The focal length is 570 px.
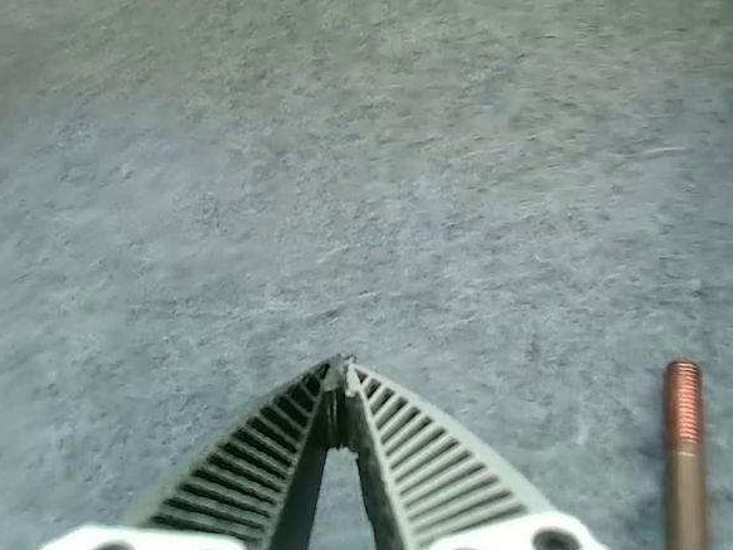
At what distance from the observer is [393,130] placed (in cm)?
26.1

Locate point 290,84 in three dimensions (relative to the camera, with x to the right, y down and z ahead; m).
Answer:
(-0.039, -0.099, 0.298)

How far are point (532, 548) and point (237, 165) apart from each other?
0.23 m

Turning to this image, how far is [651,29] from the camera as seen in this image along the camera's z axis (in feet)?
0.86

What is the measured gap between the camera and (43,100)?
343 mm

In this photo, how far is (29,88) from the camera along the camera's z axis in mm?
354

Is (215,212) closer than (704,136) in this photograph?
No

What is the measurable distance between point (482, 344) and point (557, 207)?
6.5cm

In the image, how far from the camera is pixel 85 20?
388 millimetres

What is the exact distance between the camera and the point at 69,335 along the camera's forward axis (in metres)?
0.24

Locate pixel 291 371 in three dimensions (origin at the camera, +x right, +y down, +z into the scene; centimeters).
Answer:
(-2.7, 3.5, 20.3)

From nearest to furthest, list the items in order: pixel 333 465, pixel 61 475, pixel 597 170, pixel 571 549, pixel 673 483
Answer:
pixel 571 549 < pixel 673 483 < pixel 333 465 < pixel 61 475 < pixel 597 170

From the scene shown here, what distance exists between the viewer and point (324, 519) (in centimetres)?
17.3

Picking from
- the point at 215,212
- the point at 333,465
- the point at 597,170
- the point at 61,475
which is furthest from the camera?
the point at 215,212

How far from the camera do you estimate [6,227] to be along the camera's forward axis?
0.934 feet

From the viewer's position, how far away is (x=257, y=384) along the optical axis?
203mm

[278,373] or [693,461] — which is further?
[278,373]

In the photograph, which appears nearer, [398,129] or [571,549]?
[571,549]

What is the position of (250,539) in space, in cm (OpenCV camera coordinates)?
(-1.6, 3.7, 8.0)

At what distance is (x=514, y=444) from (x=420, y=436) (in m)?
0.08

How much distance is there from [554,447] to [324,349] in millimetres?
84

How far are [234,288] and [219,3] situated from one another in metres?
0.22

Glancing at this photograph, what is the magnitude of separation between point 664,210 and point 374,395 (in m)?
0.15
